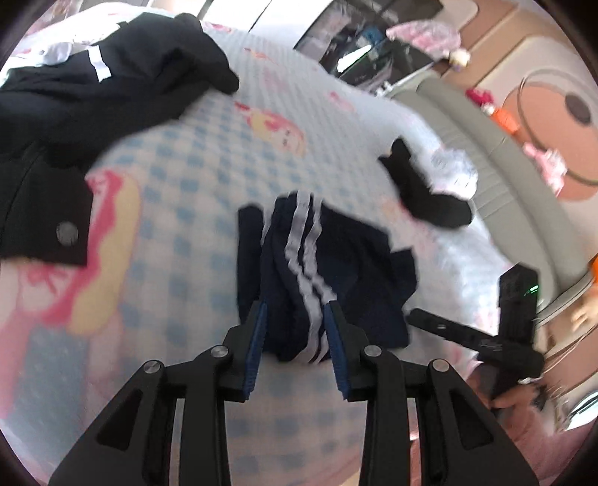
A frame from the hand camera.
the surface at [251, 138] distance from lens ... 10.6 inches
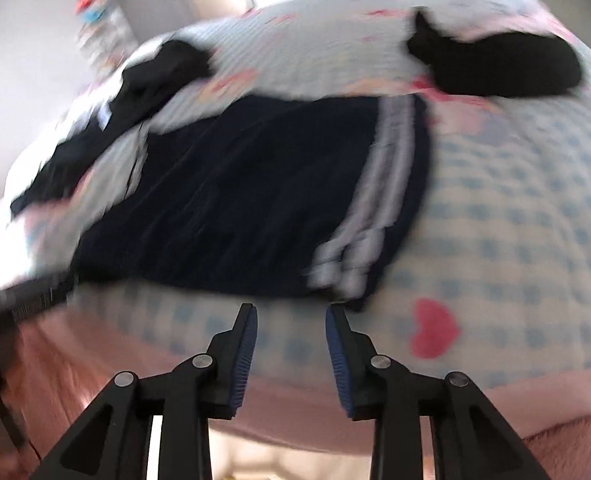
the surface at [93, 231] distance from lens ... 8.1 inches
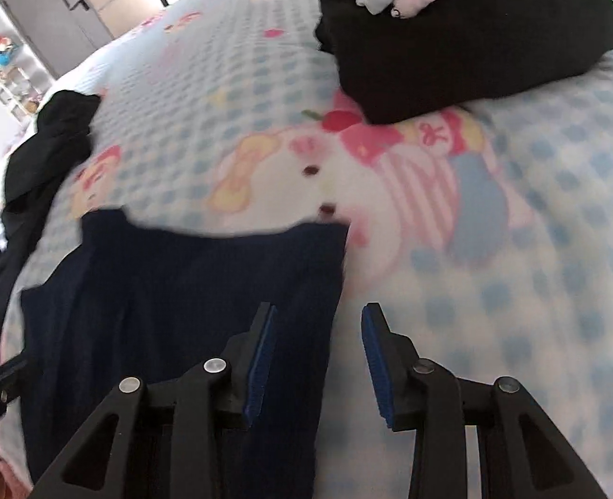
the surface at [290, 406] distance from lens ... 5.0 inches
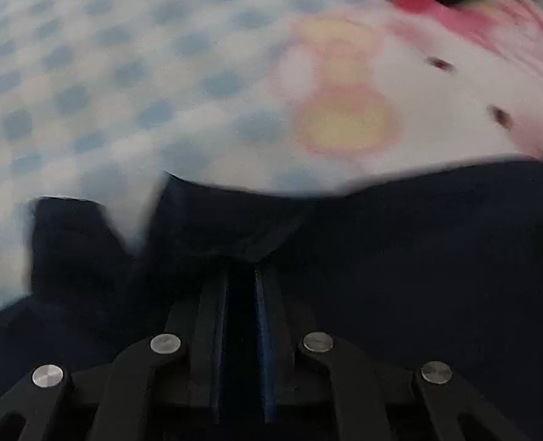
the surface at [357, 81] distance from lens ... 5.8 inches
